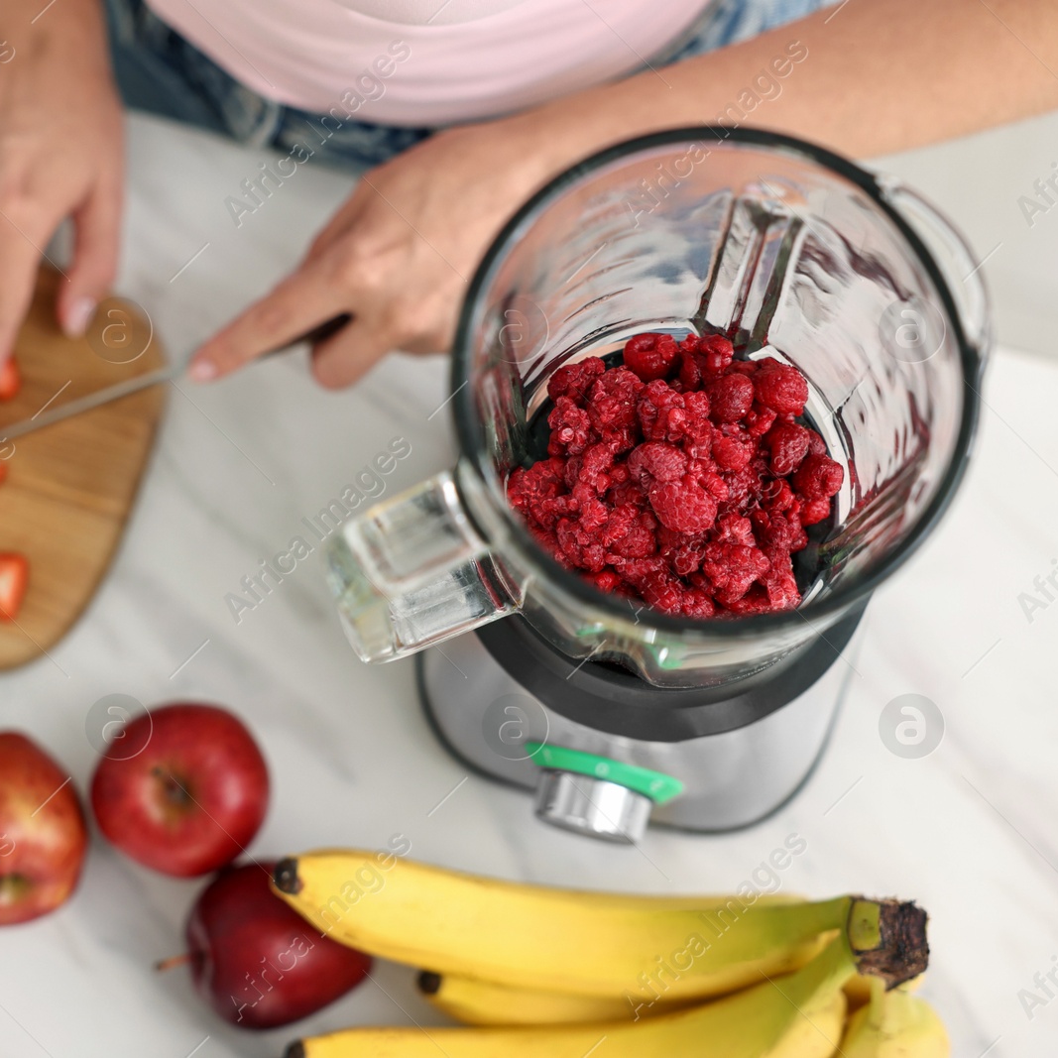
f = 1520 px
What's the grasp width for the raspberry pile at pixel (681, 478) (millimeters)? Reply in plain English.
Edge to edge, the raspberry pile at pixel (681, 478) spans 81 millimeters.

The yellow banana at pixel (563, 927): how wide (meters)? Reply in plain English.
Width-wise, the yellow banana at pixel (563, 927) comes in at 0.032 meters.

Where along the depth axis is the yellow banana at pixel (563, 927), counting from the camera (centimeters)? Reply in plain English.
The estimated depth of the yellow banana at pixel (563, 927) from the camera is 51.0 centimeters.

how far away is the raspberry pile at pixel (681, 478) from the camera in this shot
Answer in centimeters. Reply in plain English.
The raspberry pile at pixel (681, 478) lies at roughly 37.0 centimeters from the camera.

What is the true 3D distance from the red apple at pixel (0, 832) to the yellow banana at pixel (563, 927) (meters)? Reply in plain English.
As the crow flies, the red apple at pixel (0, 832) to the yellow banana at pixel (563, 927) is 0.198 meters.

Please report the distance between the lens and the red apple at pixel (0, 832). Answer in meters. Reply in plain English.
The depth of the red apple at pixel (0, 832) is 0.535 meters.

